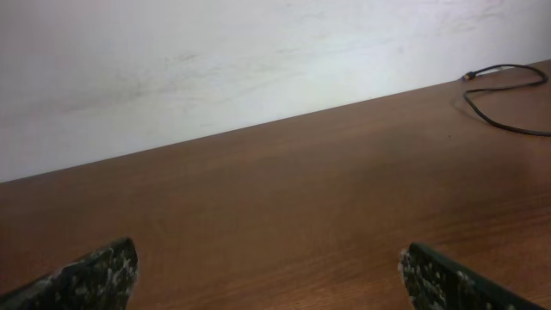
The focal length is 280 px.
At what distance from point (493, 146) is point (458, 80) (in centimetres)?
32.2

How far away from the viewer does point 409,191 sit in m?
0.360

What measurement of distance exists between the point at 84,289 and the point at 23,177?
721 millimetres

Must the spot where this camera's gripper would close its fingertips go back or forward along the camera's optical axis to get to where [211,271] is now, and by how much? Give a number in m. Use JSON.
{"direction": "forward", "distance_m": 0.207}

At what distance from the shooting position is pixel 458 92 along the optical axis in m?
0.604

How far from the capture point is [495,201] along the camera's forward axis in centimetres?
32.0

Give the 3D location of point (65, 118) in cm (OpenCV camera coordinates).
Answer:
(-42.2, -7.4, 55.5)

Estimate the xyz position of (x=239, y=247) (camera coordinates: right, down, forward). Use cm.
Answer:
(-4.2, 10.7, 32.5)

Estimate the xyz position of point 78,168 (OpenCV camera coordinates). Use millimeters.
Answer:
(-421, 27, 591)

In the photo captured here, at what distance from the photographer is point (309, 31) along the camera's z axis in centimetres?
56.1

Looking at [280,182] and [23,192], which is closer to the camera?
[280,182]

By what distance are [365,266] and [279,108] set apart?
41.8cm

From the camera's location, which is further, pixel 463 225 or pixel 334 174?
pixel 334 174

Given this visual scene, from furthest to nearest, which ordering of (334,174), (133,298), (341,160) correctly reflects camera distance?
1. (341,160)
2. (334,174)
3. (133,298)

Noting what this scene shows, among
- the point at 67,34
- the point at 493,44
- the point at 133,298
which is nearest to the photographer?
the point at 133,298

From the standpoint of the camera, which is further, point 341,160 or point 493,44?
point 493,44

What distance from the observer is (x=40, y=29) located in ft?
1.578

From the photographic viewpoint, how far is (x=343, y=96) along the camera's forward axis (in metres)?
0.640

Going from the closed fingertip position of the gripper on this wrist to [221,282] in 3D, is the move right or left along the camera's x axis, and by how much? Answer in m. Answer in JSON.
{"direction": "left", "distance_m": 0.055}

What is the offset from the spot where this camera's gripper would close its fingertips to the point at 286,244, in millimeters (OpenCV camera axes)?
(13, 67, 223)

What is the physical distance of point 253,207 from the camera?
0.384 metres

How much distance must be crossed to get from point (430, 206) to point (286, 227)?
17.5 centimetres

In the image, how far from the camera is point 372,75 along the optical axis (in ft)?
2.060

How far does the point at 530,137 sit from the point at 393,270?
341 mm

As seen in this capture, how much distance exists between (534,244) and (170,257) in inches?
14.94

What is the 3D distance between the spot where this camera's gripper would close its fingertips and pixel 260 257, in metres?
0.227

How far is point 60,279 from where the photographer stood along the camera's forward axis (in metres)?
0.064
